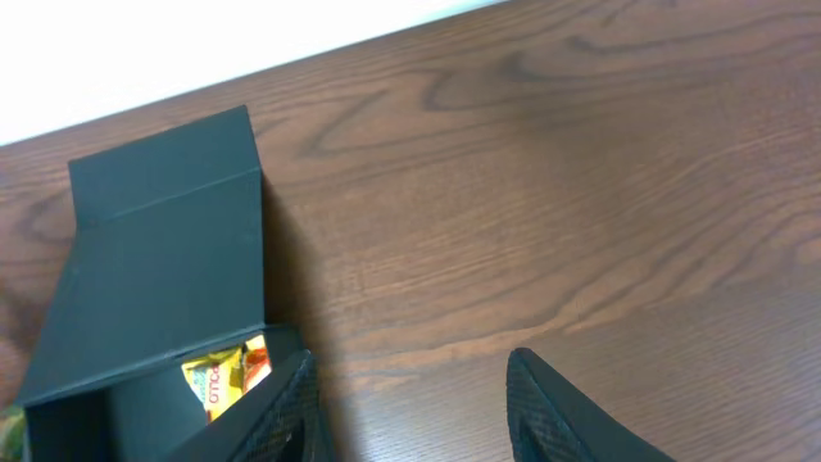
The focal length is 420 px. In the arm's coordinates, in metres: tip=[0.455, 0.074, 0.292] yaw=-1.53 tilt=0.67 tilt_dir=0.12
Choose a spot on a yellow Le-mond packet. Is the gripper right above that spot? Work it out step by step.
Yellow Le-mond packet: pixel (212, 371)
Going straight down, the gripper lands at: (430, 344)
Error right in the image ≈ -0.189 m
Error up in the image ≈ -0.023 m
Image right, in the arm's axes = (cos(yaw), sin(yaw)) = (cos(-1.53), sin(-1.53)) = (0.041, -0.999)
Image up, in the arm's axes = (-sin(yaw), cos(yaw)) = (0.999, 0.041)
Move = error right * image right + error up * image up = -0.189 * (0.041, -0.999) + (-0.023) * (0.999, 0.041) = (-0.031, 0.188) m
Goal = tip + move = (0.455, 0.074) + (-0.031, 0.188) = (0.424, 0.262) m
Distance to move = sqrt((-0.031)^2 + 0.188^2) = 0.191 m
Lined up (within 0.02 m)? 0.191 >= 0.02, so no
